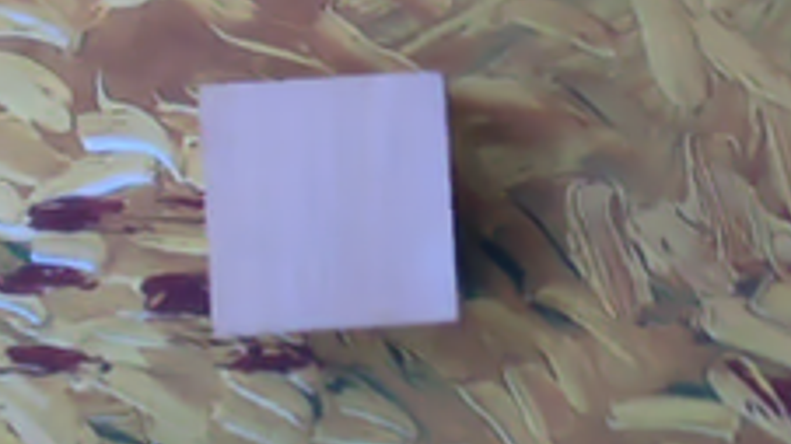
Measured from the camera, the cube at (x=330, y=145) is 37.0 cm away.
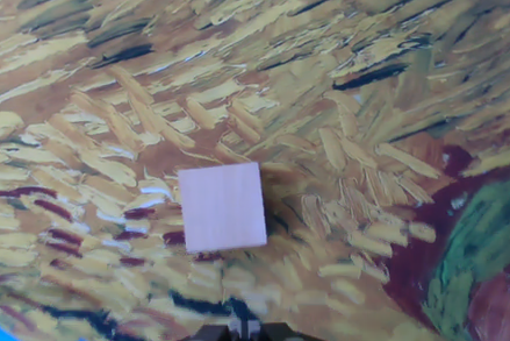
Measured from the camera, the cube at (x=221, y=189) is 39.8 cm away.
